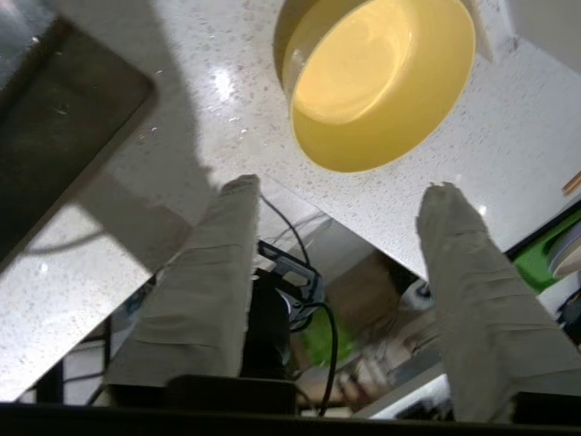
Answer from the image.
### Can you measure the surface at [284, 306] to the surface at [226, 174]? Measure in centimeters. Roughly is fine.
My estimate is 20 cm.

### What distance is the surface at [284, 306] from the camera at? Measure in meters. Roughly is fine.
About 0.45 m.

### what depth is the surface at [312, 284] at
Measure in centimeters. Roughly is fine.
Roughly 48 cm.

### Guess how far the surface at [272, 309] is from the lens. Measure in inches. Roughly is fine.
17 in.

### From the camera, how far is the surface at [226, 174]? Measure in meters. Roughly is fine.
Close to 0.30 m.

